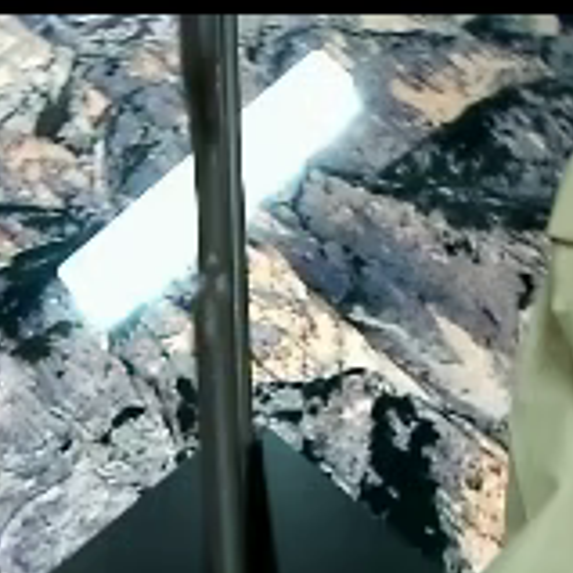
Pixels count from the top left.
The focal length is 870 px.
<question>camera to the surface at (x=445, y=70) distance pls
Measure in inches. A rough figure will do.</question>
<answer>18</answer>
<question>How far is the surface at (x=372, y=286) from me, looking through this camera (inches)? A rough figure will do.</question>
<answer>16</answer>
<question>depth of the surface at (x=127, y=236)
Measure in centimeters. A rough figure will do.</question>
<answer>42</answer>
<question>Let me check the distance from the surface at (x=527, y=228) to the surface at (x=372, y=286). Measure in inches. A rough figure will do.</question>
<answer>3</answer>
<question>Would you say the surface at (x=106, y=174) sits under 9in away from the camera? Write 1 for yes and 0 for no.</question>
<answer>0</answer>
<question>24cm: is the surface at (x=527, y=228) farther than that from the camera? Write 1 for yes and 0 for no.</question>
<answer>1</answer>
